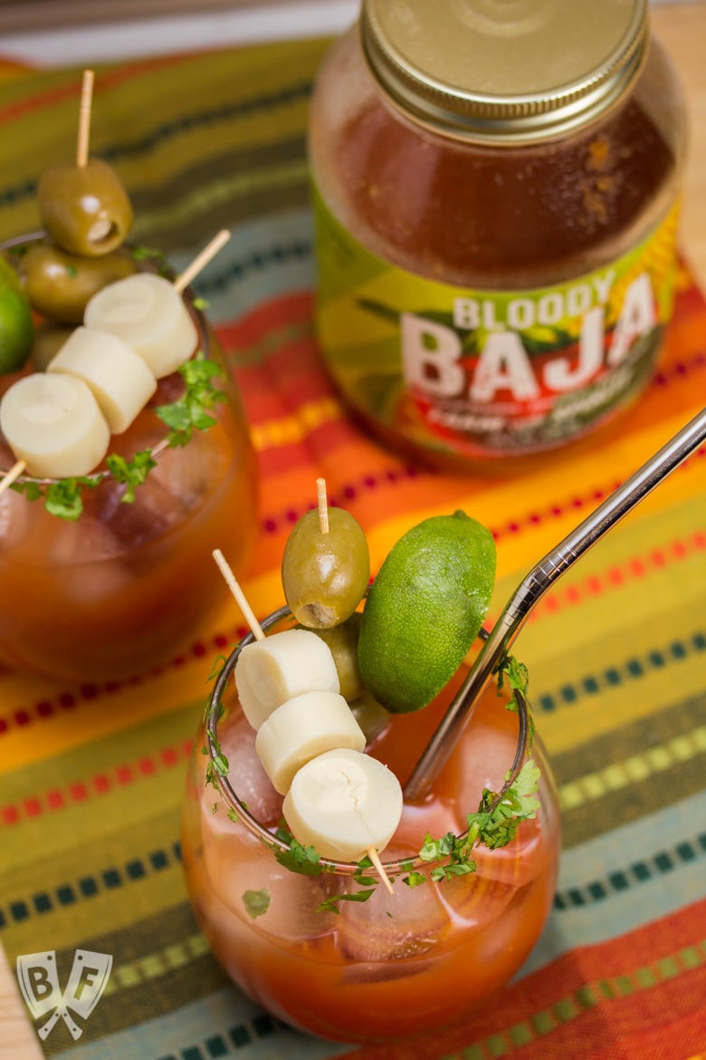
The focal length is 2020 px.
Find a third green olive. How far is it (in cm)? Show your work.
Position in the image: (68, 279)
Opposite edges: (23, 286), (137, 267)
Apparent size = √((137 - 23)² + (286 - 267)²) = 116 px
Actual size ≈ 3.0 cm
Depth = focal length × actual size / apparent size = 2020 × 3.0 / 116 = 52.2 cm
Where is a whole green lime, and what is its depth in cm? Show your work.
Position in the image: (425, 611)
Opposite edges: (386, 706), (466, 515)
Apparent size = √((466 - 386)² + (706 - 515)²) = 207 px
Actual size ≈ 4.7 cm
Depth = focal length × actual size / apparent size = 2020 × 4.7 / 207 = 45.9 cm
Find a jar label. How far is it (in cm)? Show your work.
Position in the image: (491, 346)
Opposite edges: (319, 342), (660, 346)
Apparent size = √((660 - 319)² + (346 - 342)²) = 341 px
Actual size ≈ 10.0 cm
Depth = focal length × actual size / apparent size = 2020 × 10.0 / 341 = 59.2 cm
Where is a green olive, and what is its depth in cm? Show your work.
Position in the image: (325, 568)
Opposite edges: (316, 629), (335, 508)
Apparent size = √((335 - 316)² + (629 - 508)²) = 122 px
Actual size ≈ 2.8 cm
Depth = focal length × actual size / apparent size = 2020 × 2.8 / 122 = 46.4 cm
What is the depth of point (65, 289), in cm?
52.7
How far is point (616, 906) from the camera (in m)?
0.556
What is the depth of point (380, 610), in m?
0.457
